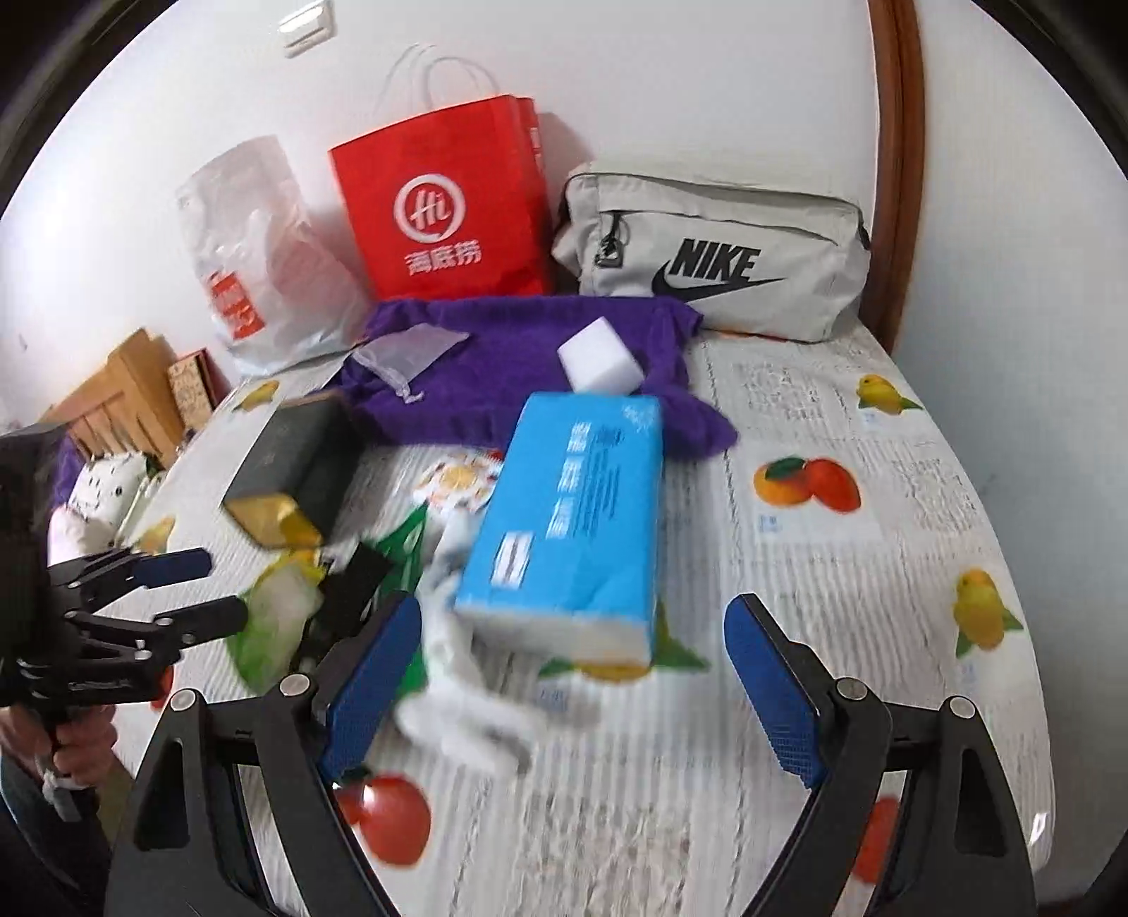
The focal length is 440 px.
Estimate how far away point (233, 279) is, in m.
0.366
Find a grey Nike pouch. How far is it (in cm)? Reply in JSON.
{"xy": [773, 256], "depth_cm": 36.8}
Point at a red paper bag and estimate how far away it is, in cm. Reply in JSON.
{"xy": [444, 192], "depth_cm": 39.1}
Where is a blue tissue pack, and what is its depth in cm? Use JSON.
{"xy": [562, 571], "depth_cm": 18.8}
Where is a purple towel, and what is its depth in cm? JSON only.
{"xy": [479, 383], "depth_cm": 39.6}
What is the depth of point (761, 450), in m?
0.303
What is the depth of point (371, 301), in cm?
52.0
